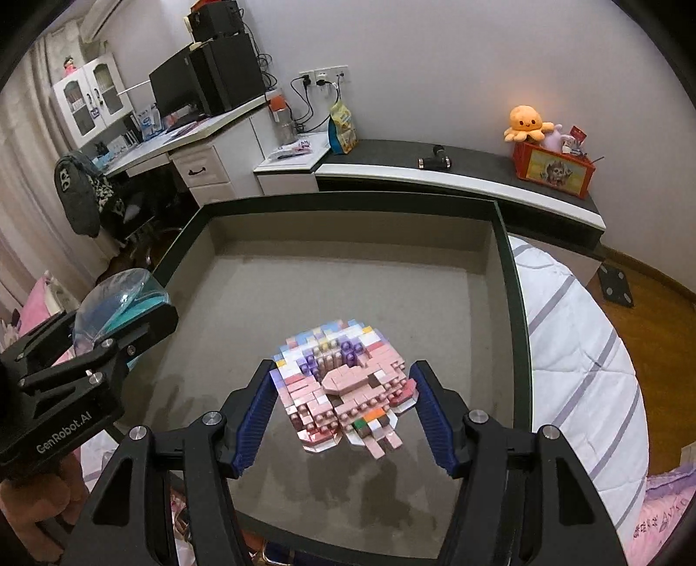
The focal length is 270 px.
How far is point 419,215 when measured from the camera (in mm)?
202

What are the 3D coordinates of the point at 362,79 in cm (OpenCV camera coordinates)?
(8.6, -94.9, 87.0)

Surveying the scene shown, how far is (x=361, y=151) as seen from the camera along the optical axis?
3.407 ft

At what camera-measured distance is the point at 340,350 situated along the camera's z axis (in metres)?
0.105

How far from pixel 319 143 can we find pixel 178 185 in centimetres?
128.4

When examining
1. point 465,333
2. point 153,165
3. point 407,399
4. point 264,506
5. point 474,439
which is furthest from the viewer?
point 153,165

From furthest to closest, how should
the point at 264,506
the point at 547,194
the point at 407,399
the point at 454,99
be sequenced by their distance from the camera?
the point at 454,99
the point at 547,194
the point at 264,506
the point at 407,399

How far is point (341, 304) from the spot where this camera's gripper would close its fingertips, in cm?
8.5

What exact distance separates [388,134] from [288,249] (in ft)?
3.645

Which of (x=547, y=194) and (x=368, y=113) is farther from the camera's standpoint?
(x=368, y=113)

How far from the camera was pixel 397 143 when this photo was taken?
1.049 meters

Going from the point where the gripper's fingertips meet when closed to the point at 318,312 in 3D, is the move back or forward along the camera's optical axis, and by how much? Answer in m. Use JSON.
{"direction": "forward", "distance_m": 0.078}

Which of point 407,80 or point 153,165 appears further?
point 153,165

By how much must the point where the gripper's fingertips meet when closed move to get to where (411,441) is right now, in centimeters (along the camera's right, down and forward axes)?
(4.0, 4.8, 1.1)

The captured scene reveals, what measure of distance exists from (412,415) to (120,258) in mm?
2587

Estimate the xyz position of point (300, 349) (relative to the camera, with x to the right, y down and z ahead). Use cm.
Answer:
(-1.7, 2.0, 10.4)

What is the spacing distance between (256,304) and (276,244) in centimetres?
6.8

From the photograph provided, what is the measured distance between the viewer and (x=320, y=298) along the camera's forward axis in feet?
0.703

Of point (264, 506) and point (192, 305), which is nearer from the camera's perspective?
point (264, 506)

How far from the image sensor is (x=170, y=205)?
1473 mm

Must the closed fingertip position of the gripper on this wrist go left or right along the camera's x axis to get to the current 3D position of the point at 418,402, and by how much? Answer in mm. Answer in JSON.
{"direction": "right", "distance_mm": 29}

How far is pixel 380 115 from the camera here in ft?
3.270

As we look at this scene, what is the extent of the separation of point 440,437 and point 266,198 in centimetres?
22.8

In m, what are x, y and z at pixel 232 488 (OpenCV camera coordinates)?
(-0.073, 0.126, 0.135)

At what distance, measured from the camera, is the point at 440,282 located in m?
0.204

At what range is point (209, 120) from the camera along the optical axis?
0.844m

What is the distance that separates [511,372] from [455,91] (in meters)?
1.157
